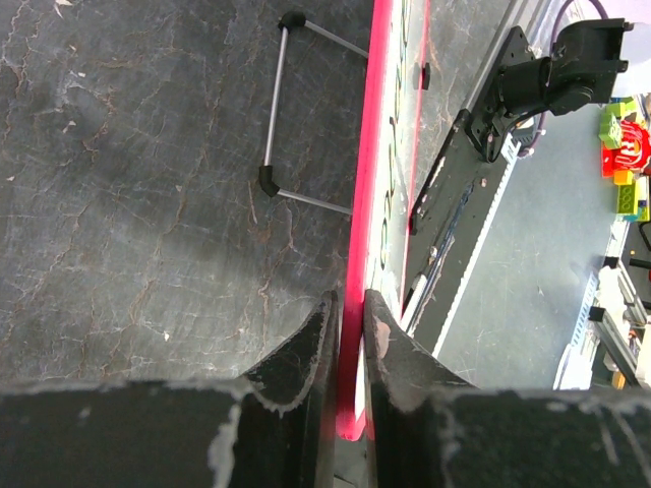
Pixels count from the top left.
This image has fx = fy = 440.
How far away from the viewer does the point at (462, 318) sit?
538 millimeters
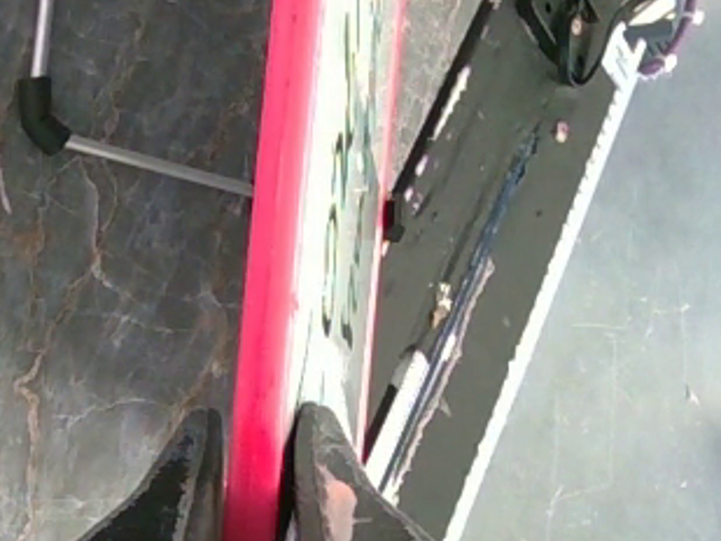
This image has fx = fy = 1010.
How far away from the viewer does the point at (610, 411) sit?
601 millimeters
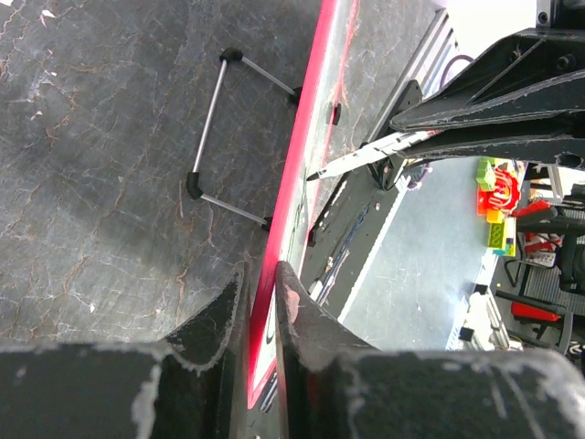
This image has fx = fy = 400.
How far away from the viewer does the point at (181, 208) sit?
360 millimeters
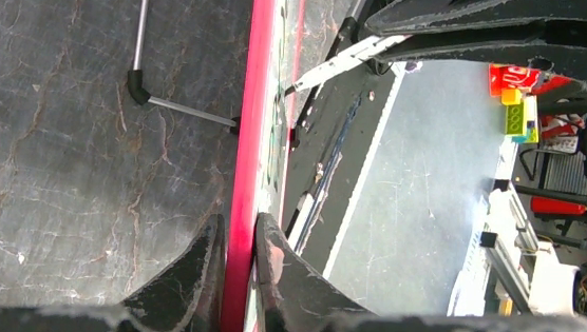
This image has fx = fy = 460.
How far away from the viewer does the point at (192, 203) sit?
362 millimeters
